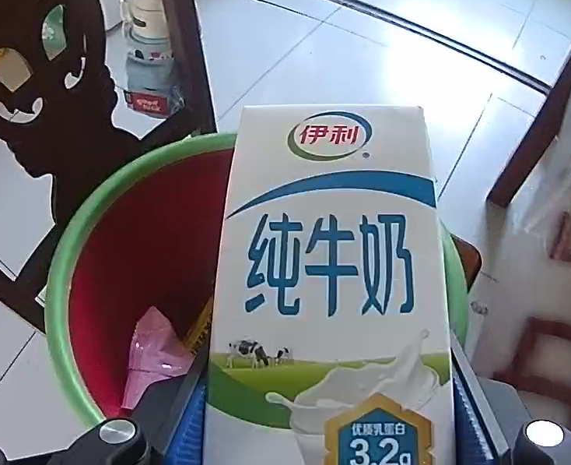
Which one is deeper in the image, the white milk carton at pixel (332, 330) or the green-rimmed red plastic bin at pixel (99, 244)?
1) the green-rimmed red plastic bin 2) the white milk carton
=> 1)
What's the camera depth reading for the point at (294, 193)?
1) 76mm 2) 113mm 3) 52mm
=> 2)
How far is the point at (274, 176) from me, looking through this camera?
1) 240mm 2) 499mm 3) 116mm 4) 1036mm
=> 3)
